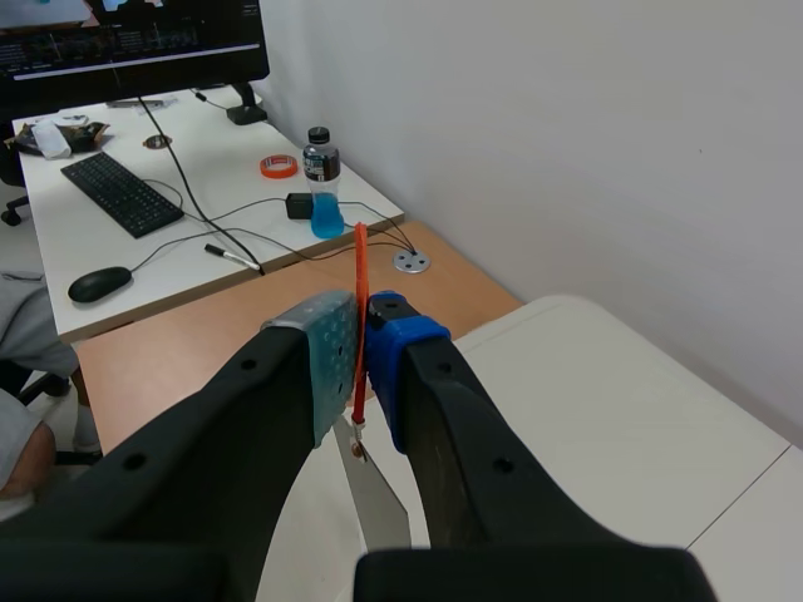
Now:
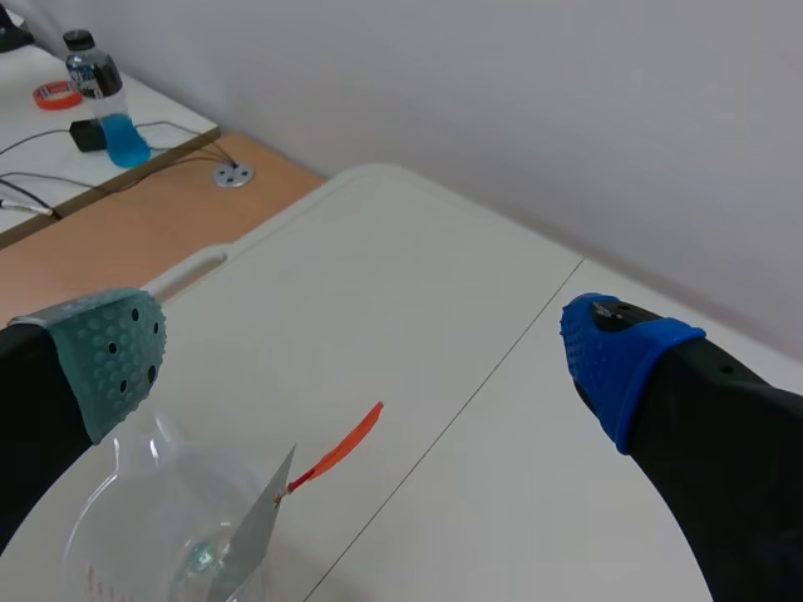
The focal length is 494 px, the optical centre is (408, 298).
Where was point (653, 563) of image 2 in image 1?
out of view
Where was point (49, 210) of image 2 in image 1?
[257, 265]
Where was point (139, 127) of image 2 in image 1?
[339, 204]
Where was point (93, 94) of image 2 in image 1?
[316, 178]
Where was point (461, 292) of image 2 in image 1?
[652, 450]
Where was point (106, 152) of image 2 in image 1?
[309, 222]
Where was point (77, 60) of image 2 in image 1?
[312, 150]
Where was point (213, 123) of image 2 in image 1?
[400, 210]
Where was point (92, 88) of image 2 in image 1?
[317, 173]
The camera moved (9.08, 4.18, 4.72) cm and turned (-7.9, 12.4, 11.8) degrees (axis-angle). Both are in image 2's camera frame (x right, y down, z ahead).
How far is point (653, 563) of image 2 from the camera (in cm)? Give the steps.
Same point in image 1: out of view, so can't triangulate
Estimated depth ≈ 31.0 cm
